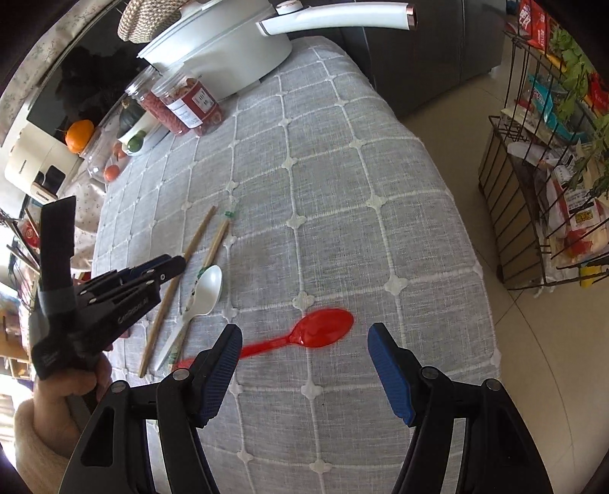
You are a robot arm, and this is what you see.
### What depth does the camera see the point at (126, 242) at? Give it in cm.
30.3 cm.

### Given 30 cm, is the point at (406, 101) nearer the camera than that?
No.

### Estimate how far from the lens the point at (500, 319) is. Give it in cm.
36.2 cm.

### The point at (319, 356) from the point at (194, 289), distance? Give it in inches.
5.6 in.

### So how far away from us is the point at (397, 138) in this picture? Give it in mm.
190 mm.

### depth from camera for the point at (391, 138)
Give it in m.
0.192 m.

